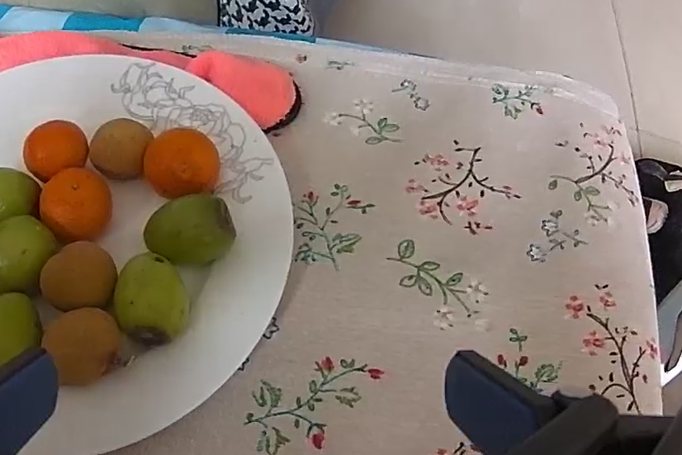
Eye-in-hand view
The matte tan round fruit located at 77,276 measures 29 mm across.
